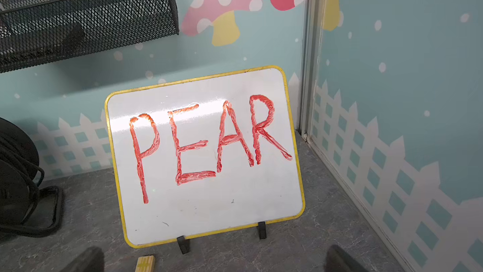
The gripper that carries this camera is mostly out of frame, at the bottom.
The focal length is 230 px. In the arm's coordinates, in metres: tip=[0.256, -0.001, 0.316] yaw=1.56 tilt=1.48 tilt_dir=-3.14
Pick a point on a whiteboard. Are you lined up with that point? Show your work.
Whiteboard: pixel (204, 157)
Spot straight below the gripper: below the picture
Offset right in the picture ~ -0.047 m
Offset up in the picture ~ 0.298 m
Picture right, in the arm's axes = (cos(yaw), sin(yaw)) = (cos(1.56), sin(1.56)) = (0.011, 1.000)
Picture up, in the arm's axes = (-sin(yaw), cos(yaw)) = (-1.000, 0.011)
Move = offset right * picture right + offset up * picture up = -0.047 * (0.011, 1.000) + 0.298 * (-1.000, 0.011) = (-0.299, -0.044) m
New position = tip + move = (0.256, -0.001) + (-0.299, -0.044) = (-0.043, -0.045) m
Distance to move = sqrt((-0.299)**2 + (-0.044)**2) = 0.302 m
Lined up (within 0.02 m)? 0.302 >= 0.02, so no
